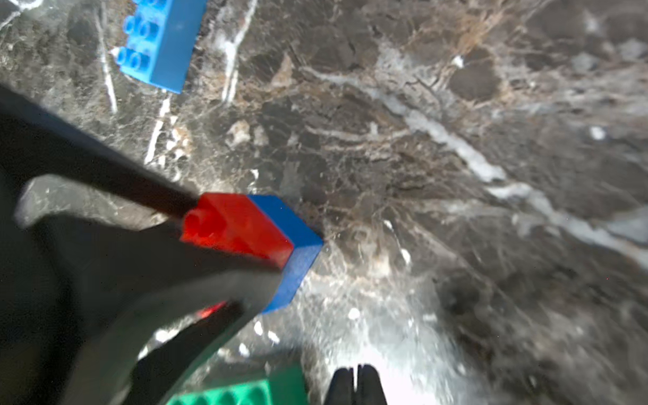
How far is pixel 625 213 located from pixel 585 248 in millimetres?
13

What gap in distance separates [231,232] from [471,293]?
0.259ft

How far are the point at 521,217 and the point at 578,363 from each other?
0.04 meters

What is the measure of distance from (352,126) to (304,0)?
2.48 inches

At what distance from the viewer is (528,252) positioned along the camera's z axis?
0.10 m

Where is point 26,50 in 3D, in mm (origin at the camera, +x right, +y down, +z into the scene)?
(-281, -137, 353)

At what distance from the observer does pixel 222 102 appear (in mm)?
186

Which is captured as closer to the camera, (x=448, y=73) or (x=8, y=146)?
(x=8, y=146)

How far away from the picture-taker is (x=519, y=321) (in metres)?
0.10

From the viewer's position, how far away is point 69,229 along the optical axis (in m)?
0.06

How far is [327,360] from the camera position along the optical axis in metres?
0.14

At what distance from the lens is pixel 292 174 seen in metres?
0.16

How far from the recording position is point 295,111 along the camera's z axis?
157 mm

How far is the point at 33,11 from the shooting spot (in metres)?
0.35

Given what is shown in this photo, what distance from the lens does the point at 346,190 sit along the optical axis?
0.14 metres

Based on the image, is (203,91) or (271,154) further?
(203,91)

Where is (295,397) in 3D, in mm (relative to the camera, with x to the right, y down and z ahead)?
(-10, 69, 142)

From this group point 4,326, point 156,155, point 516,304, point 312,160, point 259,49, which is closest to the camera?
point 4,326

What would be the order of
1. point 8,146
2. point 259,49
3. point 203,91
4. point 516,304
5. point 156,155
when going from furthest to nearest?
point 156,155 > point 203,91 > point 259,49 > point 516,304 > point 8,146

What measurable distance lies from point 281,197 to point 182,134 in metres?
0.08

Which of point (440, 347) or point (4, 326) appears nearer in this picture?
point (4, 326)

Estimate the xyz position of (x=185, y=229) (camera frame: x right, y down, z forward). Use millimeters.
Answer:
(-46, 8, 124)

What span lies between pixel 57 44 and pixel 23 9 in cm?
10.8
